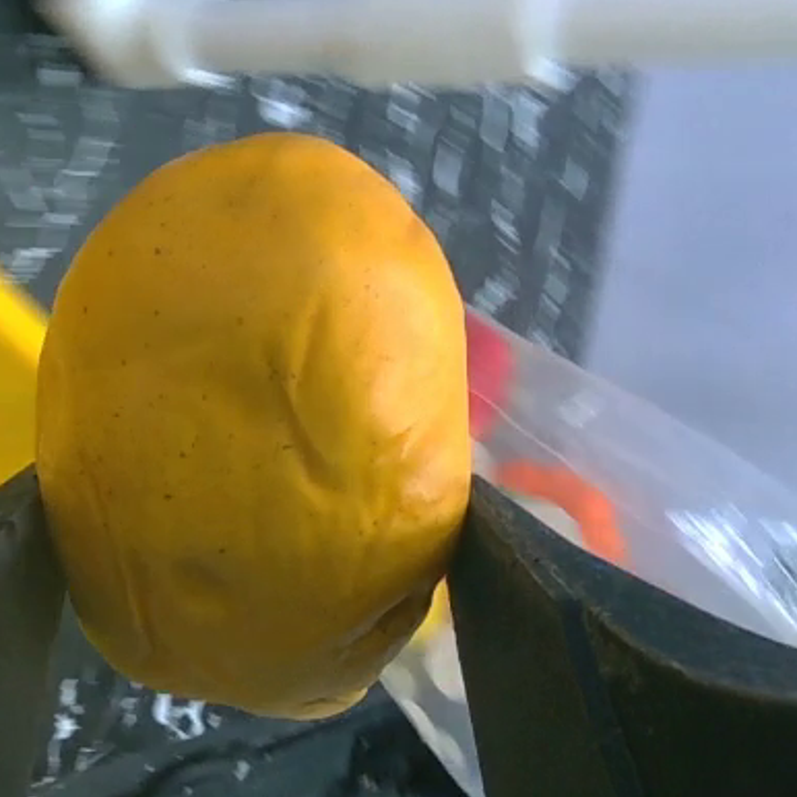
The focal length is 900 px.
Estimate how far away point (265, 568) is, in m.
0.109
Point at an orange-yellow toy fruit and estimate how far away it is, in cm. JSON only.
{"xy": [257, 453], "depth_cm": 10.5}
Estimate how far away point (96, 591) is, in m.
0.117
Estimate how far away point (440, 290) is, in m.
0.112
